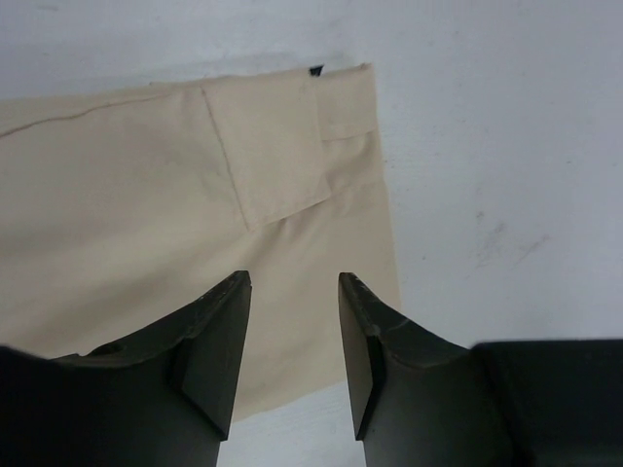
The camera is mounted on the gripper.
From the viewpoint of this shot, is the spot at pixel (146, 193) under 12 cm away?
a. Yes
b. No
b. No
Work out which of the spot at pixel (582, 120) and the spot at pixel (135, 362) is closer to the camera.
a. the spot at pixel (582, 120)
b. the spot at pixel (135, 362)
b. the spot at pixel (135, 362)
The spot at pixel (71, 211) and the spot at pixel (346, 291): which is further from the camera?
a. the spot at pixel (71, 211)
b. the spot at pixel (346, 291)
a. the spot at pixel (71, 211)
